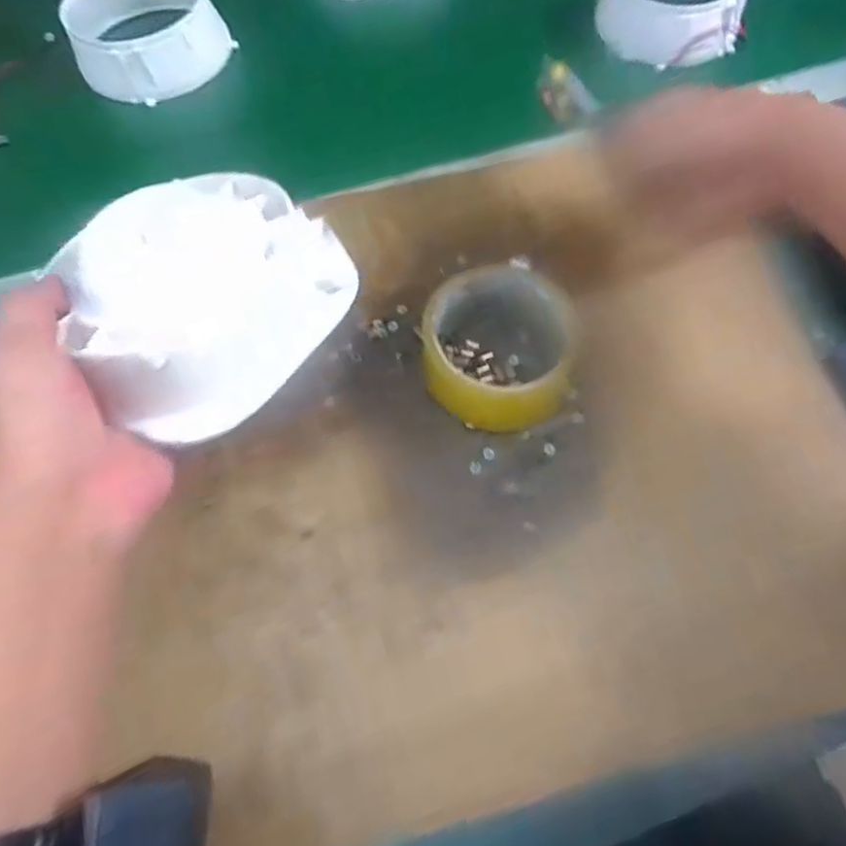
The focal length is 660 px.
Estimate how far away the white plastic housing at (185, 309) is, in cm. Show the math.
Edges: (115, 425), (321, 219)
Real size ≈ 13.9 cm
Apparent size = √((321 − 115)² + (425 − 219)²) = 291 px
Depth = focal length × real size ÷ apparent size = 660 × 13.9 ÷ 291 = 31.5 cm
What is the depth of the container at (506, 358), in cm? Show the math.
Edges: (497, 263), (497, 435)
Real size ≈ 10.4 cm
Apparent size = 435 − 263 = 172 px
Depth = focal length × real size ÷ apparent size = 660 × 10.4 ÷ 172 = 39.9 cm
